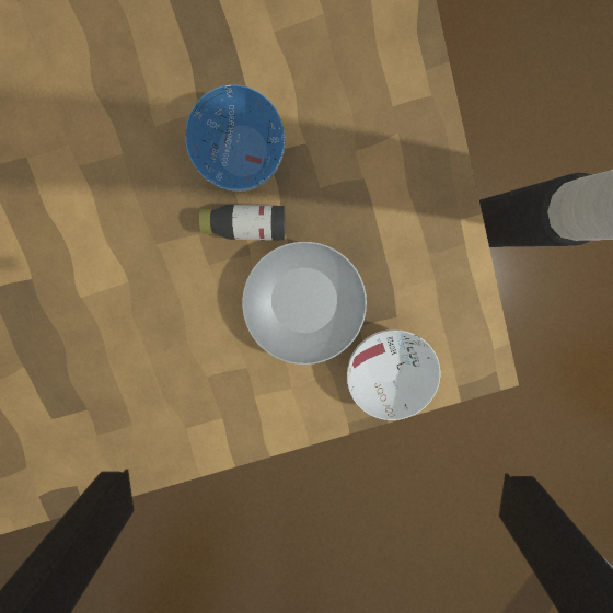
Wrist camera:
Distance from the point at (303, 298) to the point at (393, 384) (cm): 17.3 centimeters
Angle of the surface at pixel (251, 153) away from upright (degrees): 90 degrees
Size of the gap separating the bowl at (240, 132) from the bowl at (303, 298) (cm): 7.3 centimeters
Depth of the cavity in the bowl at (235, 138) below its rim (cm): 5.1 centimeters
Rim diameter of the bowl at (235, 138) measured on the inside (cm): 10.8 centimeters
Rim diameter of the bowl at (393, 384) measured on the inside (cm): 11.5 centimeters
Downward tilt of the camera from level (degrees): 81 degrees
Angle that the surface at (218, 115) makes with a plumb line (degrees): 33 degrees
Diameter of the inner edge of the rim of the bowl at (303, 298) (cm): 14.9 centimeters
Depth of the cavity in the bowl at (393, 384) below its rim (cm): 4.6 centimeters
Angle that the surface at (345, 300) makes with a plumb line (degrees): 54 degrees
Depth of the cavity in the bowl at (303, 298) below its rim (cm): 3.5 centimeters
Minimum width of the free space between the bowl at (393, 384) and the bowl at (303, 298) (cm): 0.9 centimeters
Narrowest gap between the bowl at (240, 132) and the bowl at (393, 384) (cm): 22.3 centimeters
